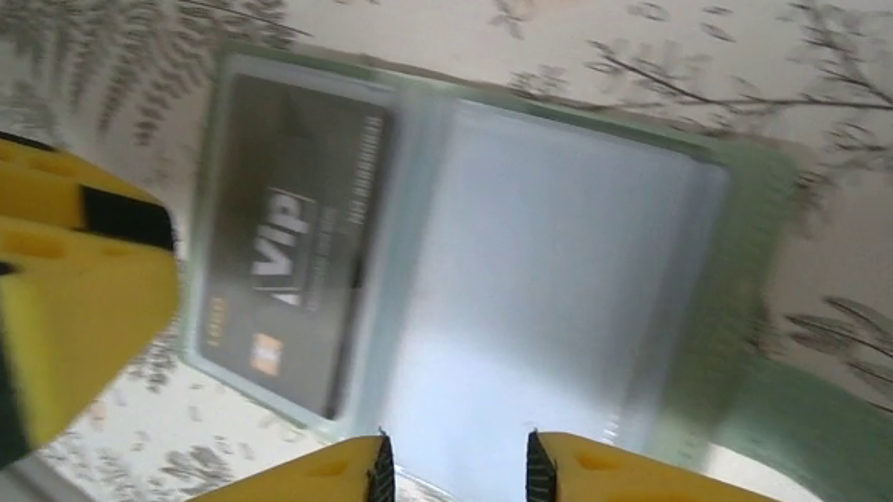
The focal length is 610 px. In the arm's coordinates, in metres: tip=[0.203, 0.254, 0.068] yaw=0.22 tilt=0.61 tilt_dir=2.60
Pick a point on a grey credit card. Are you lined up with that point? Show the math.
Grey credit card: pixel (303, 150)
Spot straight below the gripper: (560, 377)
Offset right in the picture ≈ -0.072 m
Offset up in the picture ≈ 0.056 m
Picture right, in the arm's axes = (cos(yaw), sin(yaw)) = (cos(0.22), sin(0.22)) = (0.976, 0.218)
Picture up, in the arm's axes = (-sin(yaw), cos(yaw)) = (-0.218, 0.976)
Move = offset right · picture right + offset up · picture up = -0.072 · (0.976, 0.218) + 0.056 · (-0.218, 0.976) = (-0.082, 0.039) m
New position = tip + move = (0.203, 0.254) + (-0.082, 0.039) = (0.121, 0.293) m
Length of the move = √((-0.082)² + 0.039²) = 0.091 m
Lined up (within 0.02 m)? 0.091 ≥ 0.02, so no
